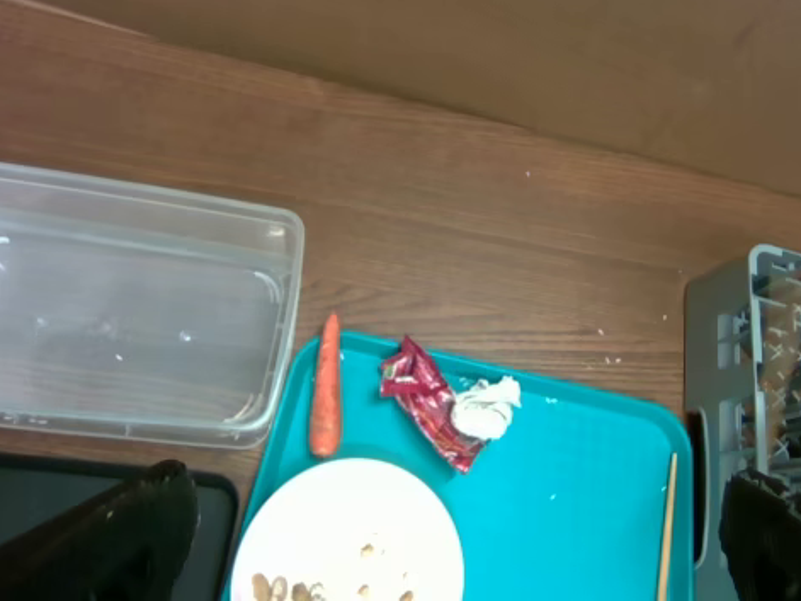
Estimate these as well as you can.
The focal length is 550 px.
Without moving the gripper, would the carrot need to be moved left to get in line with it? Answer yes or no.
no
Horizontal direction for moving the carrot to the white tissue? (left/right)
right
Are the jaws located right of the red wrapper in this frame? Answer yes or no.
yes
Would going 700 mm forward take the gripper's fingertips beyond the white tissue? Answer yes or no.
yes
